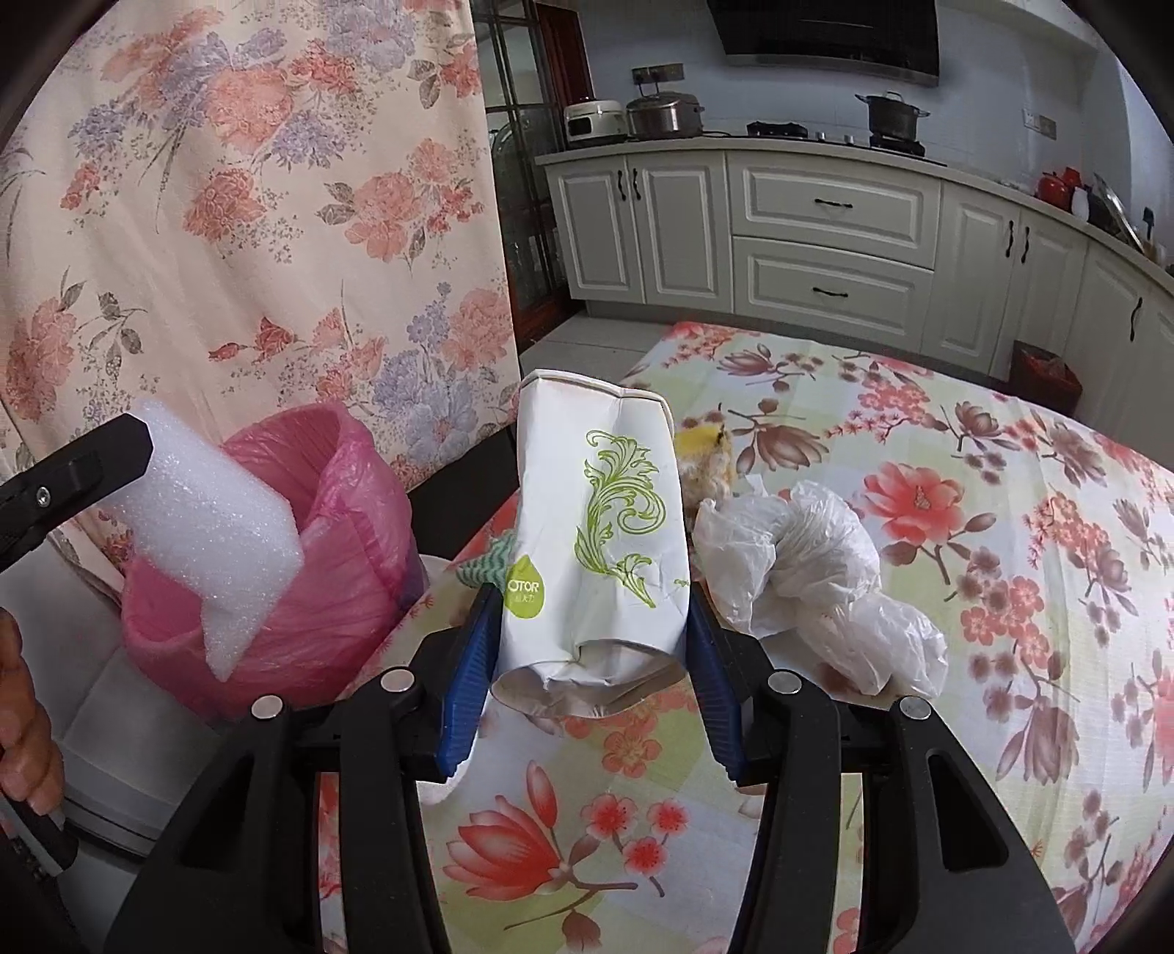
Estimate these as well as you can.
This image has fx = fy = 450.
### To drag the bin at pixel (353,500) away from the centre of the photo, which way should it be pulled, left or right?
left

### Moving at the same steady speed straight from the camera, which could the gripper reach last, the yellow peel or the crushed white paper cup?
the yellow peel

